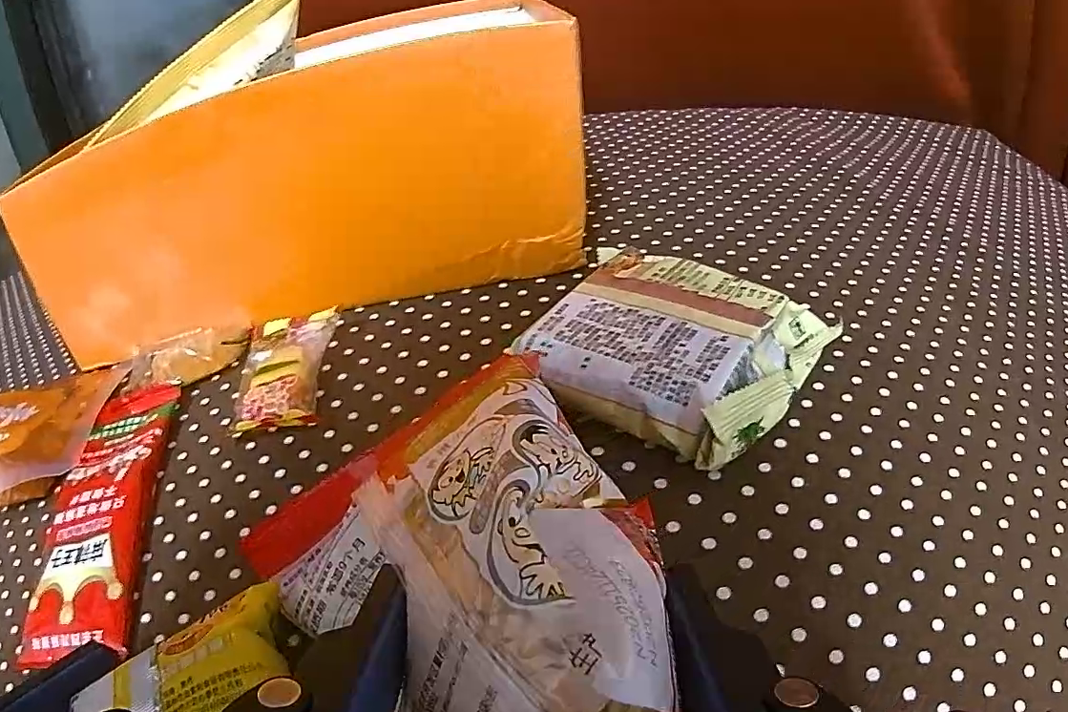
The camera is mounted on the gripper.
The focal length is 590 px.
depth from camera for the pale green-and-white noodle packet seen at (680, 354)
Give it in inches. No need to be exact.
Around 7 in
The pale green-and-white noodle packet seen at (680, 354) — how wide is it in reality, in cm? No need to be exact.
Around 8 cm
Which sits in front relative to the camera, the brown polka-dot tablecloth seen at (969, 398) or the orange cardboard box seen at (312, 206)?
The brown polka-dot tablecloth
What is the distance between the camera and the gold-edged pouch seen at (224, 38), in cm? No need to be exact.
Around 21 cm
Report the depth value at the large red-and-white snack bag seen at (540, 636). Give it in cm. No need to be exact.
Around 8 cm
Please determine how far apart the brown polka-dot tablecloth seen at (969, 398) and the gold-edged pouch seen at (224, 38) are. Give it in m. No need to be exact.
Around 0.36 m
